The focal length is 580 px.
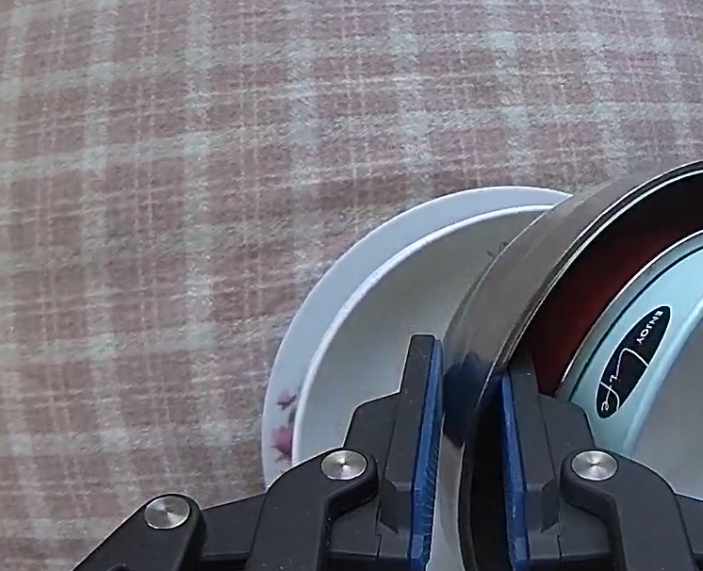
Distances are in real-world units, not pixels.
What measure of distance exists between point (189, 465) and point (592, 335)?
181 mm

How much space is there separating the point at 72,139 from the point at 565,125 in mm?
228

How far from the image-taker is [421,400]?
10.0 centimetres

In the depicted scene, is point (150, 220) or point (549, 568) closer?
point (549, 568)

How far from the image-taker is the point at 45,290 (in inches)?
8.99

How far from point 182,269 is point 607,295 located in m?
0.174

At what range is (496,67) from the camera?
25.1 cm

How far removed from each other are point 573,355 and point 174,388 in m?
0.172

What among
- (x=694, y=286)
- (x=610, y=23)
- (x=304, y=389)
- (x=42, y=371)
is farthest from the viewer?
(x=610, y=23)

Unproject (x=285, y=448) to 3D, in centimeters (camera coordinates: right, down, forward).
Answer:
(-2.6, 6.0, 20.7)

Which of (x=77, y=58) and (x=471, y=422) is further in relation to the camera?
(x=77, y=58)

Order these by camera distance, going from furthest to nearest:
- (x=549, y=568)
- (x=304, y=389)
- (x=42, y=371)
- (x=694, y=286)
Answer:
(x=42, y=371) > (x=304, y=389) > (x=694, y=286) > (x=549, y=568)

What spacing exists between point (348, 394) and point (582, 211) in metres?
0.108

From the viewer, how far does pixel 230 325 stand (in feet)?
0.764

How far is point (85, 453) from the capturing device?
0.226 m

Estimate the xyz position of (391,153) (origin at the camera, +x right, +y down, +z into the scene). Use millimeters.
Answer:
(16, -56, 242)

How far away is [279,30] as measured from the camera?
24.3 cm

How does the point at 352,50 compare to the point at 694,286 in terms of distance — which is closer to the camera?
the point at 694,286

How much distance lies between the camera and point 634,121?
0.253 meters

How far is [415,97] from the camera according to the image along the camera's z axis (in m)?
0.246

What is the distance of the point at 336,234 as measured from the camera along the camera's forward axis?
241 mm

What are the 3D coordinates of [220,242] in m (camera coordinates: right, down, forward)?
(-0.054, -0.016, 0.235)

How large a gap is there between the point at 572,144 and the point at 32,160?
0.250 metres
